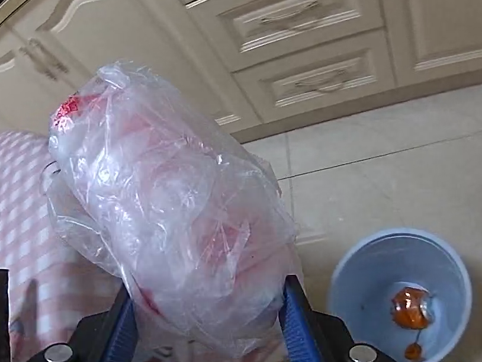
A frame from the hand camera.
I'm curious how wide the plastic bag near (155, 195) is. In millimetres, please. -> 57 mm
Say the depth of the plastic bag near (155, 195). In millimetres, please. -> 107 mm
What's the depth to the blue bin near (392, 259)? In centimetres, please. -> 63.7 cm
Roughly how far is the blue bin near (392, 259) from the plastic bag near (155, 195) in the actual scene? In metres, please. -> 0.656 m
